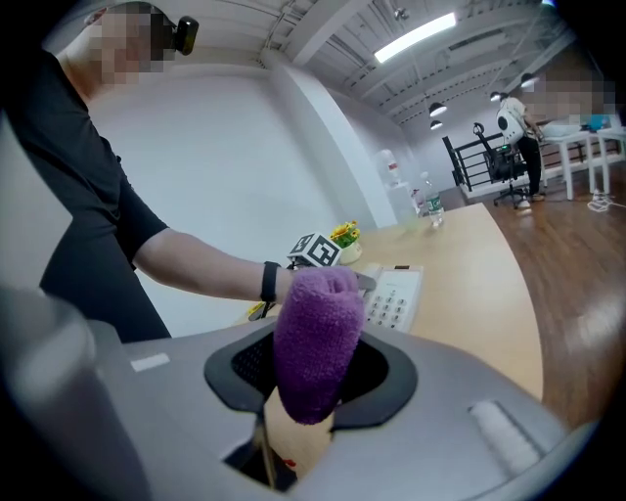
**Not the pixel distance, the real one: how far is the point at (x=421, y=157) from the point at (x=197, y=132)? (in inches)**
About 231.2 inches.

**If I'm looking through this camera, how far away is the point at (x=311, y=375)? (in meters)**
About 0.066 meters.

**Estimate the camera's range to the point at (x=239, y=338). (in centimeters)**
About 6.7 centimeters.

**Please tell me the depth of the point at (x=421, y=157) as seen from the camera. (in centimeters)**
About 387.7 centimeters.

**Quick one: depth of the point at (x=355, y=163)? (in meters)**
About 1.220 meters.

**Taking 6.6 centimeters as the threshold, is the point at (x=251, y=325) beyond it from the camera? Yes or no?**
Yes.

